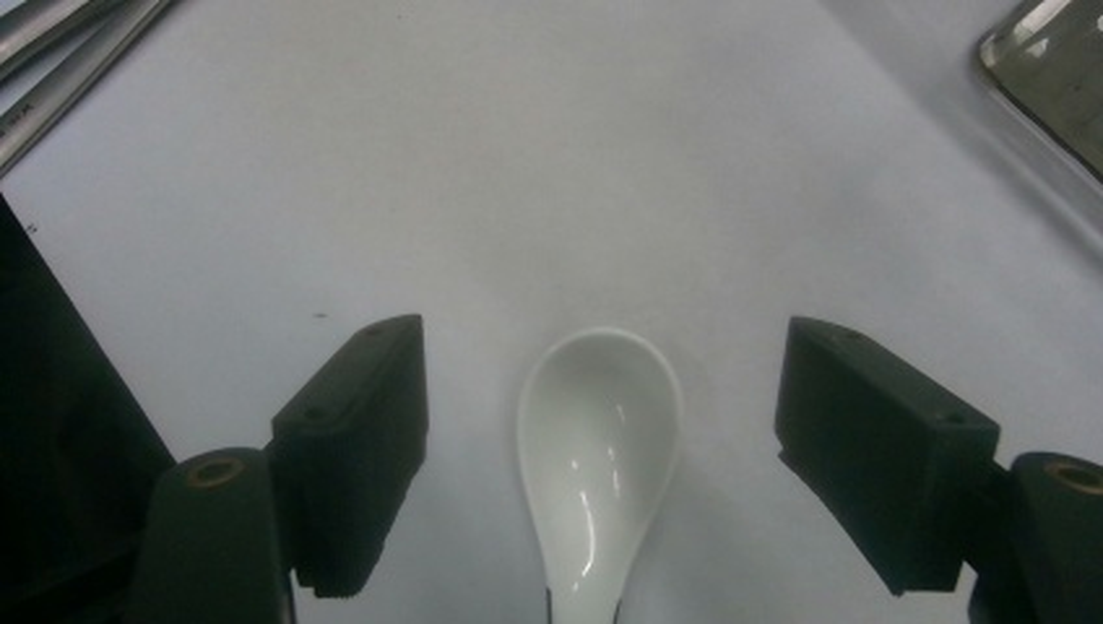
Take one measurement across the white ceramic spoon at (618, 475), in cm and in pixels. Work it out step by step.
Actual span ≈ 4.2 cm
Edge pixels: (521, 475), (672, 475)
Apparent span = 672 − 521 = 151 px
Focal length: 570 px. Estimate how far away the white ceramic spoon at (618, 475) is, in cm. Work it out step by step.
Distance from the camera = focal length × actual span ÷ apparent span = 570 × 4.2 ÷ 151 = 15.9 cm
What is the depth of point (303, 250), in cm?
16.8
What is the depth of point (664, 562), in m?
0.156
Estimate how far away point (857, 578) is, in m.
0.156
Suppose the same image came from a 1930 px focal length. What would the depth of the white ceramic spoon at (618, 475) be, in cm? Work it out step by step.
Distance from the camera = focal length × actual span ÷ apparent span = 1930 × 4.2 ÷ 151 = 53.7 cm
